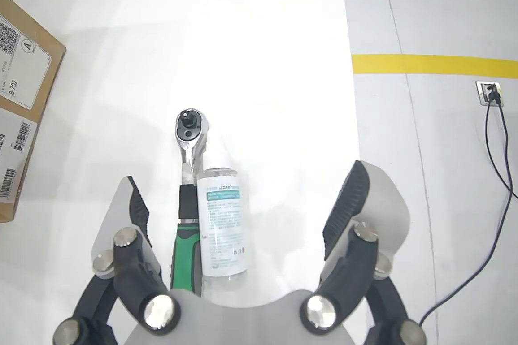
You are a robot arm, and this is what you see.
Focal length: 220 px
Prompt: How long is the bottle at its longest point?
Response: 15.9cm

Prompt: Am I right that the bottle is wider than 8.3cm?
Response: no

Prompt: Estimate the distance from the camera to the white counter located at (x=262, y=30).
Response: 26.8cm

